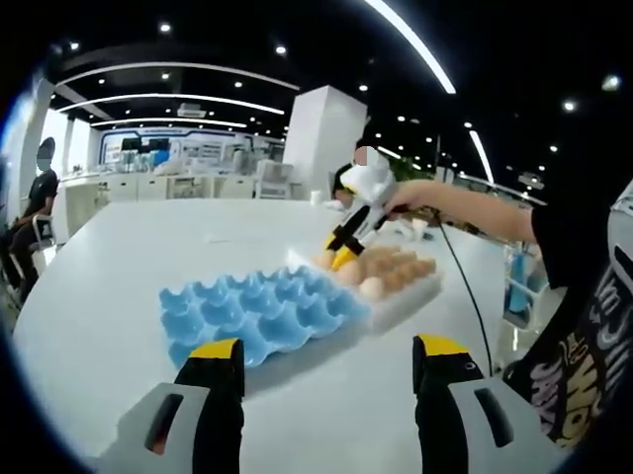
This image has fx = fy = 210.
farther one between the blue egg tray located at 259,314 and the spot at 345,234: The spot at 345,234.
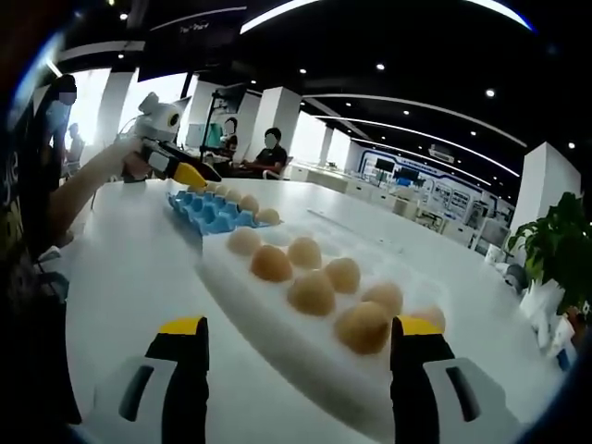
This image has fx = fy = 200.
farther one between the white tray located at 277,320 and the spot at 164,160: The spot at 164,160.
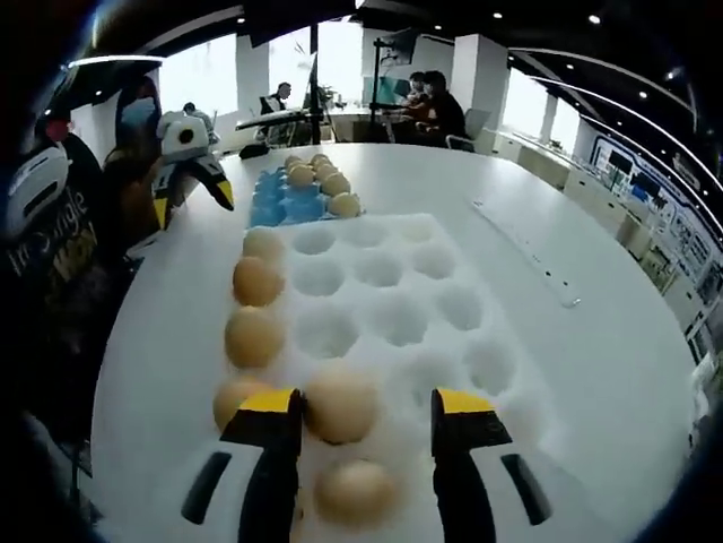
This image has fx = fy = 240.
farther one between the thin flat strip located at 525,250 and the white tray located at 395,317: The thin flat strip.
